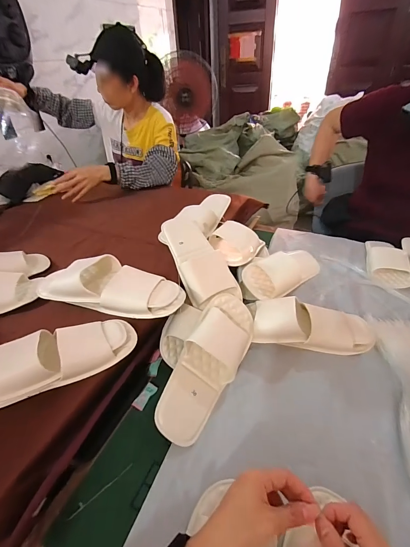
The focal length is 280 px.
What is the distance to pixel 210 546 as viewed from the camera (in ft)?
0.887

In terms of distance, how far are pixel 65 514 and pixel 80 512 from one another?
2.1cm

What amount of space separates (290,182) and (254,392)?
139.4 centimetres

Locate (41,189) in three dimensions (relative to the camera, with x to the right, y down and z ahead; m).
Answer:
(-0.576, -0.298, 0.996)

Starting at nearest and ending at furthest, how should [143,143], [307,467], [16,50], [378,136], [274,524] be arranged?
[274,524], [307,467], [378,136], [143,143], [16,50]

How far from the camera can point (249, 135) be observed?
2.466m

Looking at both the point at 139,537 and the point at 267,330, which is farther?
the point at 267,330

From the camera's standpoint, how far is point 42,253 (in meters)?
0.713

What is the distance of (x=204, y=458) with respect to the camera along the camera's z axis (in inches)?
16.55

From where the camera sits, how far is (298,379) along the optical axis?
522 millimetres

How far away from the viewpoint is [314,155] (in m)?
1.119

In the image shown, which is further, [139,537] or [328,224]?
[328,224]

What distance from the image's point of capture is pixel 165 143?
110.2cm

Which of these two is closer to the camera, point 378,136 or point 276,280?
point 276,280

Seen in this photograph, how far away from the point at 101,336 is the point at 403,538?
0.467m

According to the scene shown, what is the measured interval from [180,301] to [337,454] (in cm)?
34.1

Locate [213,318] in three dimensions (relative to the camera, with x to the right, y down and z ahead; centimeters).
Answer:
(1.5, 8.4, 52.0)

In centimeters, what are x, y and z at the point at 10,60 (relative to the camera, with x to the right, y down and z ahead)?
(-132.4, -145.4, 192.0)

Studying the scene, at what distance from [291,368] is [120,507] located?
1.148 ft

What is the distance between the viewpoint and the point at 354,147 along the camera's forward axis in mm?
1903

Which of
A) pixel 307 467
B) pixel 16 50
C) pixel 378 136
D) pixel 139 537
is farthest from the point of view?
pixel 16 50

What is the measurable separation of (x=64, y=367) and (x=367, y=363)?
52.3cm

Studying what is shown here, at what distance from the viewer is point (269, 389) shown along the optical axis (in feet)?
1.655
